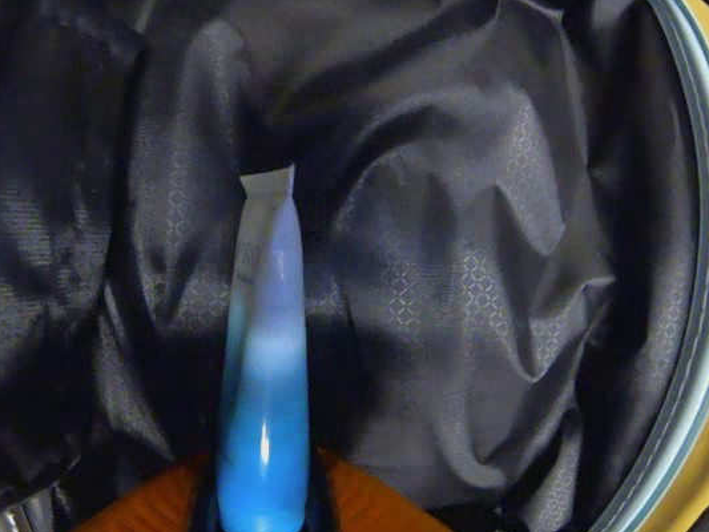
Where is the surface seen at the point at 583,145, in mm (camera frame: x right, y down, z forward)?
(100, -57, 156)

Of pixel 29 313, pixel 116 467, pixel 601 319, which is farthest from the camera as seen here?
pixel 601 319

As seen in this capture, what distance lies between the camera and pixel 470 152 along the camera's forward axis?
0.478ft

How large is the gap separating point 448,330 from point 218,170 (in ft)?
0.325

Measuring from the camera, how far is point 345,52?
13.4cm

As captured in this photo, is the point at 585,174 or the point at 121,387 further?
the point at 585,174

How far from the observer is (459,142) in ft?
0.474

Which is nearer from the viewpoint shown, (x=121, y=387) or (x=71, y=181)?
(x=71, y=181)

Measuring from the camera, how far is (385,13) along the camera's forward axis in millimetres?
137

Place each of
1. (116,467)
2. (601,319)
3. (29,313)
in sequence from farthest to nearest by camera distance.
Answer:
(601,319), (116,467), (29,313)

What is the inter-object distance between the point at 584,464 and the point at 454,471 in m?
0.061

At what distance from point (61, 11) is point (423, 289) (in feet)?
0.482

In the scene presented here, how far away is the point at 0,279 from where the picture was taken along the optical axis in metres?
0.070

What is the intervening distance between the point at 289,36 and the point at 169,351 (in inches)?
5.10

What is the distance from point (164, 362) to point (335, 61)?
13.0cm

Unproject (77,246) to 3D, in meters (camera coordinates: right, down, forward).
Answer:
(-0.074, -0.007, 0.097)

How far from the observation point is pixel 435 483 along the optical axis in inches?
5.99

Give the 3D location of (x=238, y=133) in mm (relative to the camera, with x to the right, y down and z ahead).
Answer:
(-35, -48, 126)

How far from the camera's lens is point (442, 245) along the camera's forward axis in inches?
5.70

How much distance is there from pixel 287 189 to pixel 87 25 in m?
0.081

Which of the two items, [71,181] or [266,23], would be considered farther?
[266,23]

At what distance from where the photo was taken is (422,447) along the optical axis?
14.9 centimetres

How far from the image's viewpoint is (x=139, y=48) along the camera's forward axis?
11.0 cm
